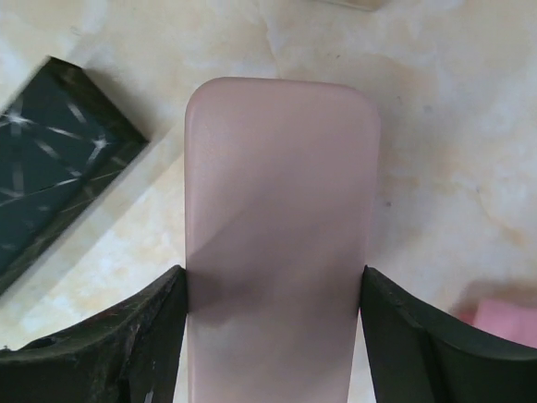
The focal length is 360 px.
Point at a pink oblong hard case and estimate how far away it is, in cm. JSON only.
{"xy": [282, 152], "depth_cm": 12.6}
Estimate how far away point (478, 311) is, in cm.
18.4
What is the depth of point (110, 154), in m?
0.170
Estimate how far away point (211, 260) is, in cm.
13.4
